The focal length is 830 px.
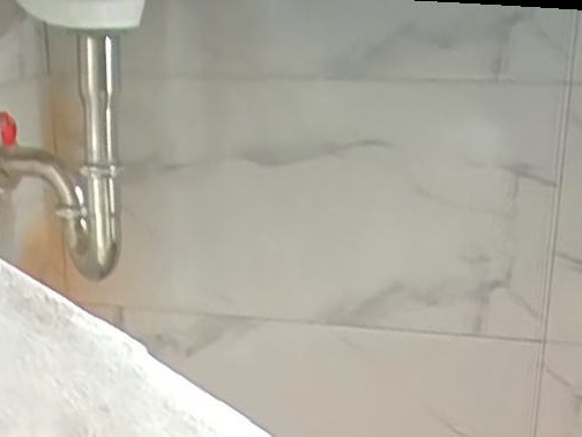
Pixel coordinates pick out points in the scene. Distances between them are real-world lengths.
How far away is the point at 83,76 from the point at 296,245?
509mm

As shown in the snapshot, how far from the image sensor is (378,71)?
38.61 inches

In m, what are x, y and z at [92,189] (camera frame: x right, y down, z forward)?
(-0.188, -0.028, 0.776)

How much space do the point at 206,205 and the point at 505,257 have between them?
0.47 m

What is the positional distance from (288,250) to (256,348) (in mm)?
193

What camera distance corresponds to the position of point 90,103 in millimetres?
753

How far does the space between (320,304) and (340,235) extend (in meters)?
0.17

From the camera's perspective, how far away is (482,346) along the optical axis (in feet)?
3.24

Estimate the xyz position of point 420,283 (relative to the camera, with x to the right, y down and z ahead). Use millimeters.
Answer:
(172, 86, 1100)

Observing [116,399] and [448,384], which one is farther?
[448,384]

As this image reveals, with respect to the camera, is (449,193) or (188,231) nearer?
(449,193)

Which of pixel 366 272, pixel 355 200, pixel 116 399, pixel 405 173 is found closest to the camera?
pixel 116 399

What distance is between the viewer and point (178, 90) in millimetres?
1314

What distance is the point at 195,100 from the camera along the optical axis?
4.258ft

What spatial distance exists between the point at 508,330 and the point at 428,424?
6.02 inches

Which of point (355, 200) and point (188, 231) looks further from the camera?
point (188, 231)

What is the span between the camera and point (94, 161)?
76.7 cm

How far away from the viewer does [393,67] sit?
954 mm

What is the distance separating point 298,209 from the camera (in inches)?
44.16

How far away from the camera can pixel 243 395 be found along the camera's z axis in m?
1.09

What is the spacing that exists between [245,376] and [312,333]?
0.401ft

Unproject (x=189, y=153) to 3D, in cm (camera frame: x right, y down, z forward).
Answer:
(-16.7, -10.8, 136.0)

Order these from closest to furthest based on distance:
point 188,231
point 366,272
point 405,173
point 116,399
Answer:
point 116,399
point 405,173
point 366,272
point 188,231
